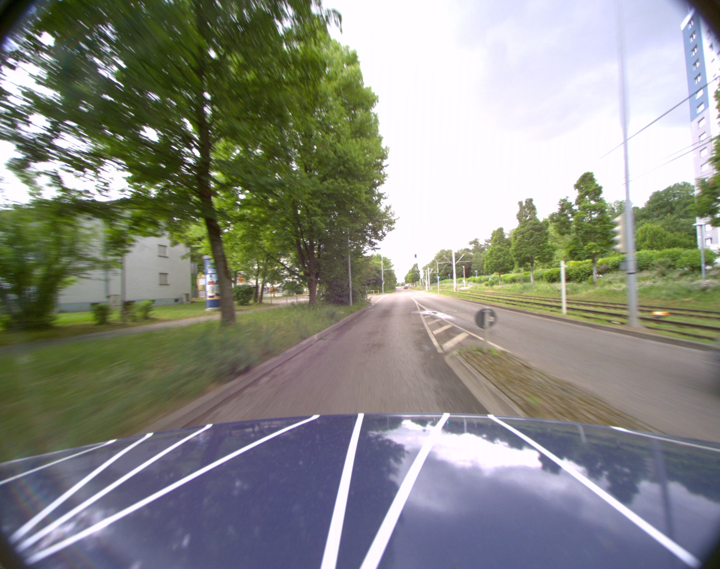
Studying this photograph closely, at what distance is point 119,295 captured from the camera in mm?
19733

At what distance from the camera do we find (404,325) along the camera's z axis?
11.4m

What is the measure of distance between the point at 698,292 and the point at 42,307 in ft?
98.4

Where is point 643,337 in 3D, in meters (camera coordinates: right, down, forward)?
(7.58, 1.34, 6.79)

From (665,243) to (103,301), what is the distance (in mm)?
73692

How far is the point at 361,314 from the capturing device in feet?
55.2

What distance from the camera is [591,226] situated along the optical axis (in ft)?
63.8

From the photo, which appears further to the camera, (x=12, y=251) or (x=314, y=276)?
(x=314, y=276)

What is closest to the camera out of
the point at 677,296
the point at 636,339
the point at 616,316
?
the point at 636,339

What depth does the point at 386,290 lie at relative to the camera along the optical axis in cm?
6712

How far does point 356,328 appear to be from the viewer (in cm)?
1066

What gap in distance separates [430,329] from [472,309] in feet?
24.5

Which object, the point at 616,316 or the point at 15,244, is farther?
the point at 616,316

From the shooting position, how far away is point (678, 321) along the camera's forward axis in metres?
9.87

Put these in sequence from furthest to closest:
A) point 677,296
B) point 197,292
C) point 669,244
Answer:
1. point 669,244
2. point 197,292
3. point 677,296

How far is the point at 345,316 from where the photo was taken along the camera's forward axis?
44.0ft

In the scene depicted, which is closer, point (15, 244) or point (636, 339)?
point (636, 339)

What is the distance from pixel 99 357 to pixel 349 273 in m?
14.4

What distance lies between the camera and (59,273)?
10.1 m

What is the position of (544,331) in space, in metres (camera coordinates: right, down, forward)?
(6.37, 1.52, 8.81)

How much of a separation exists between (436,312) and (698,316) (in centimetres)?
1094

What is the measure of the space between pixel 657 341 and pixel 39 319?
822 inches

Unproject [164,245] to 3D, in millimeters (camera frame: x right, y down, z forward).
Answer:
(-18649, -3970, 23971)
